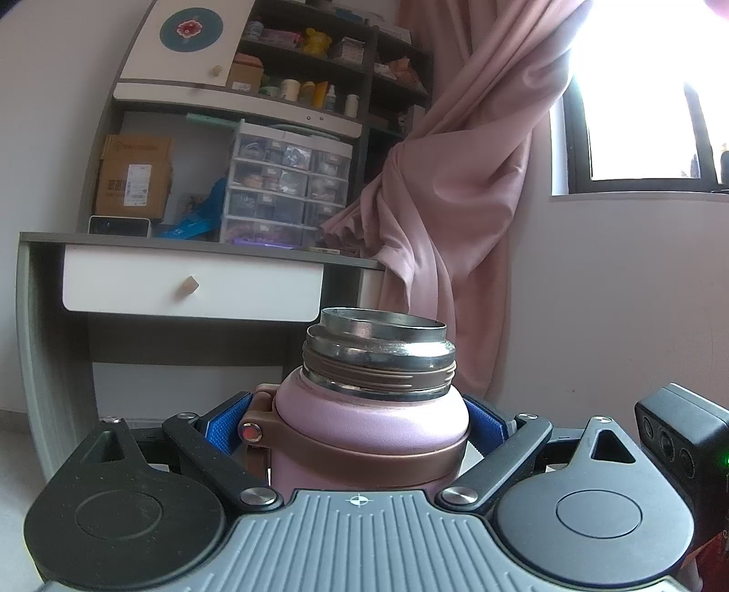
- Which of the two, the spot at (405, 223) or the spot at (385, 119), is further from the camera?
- The spot at (385, 119)
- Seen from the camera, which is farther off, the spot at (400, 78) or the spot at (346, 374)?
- The spot at (400, 78)
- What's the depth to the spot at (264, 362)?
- Approximately 51in
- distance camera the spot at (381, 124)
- Approximately 46in
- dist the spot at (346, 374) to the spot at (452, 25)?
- Approximately 55in
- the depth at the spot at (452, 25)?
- Approximately 36in
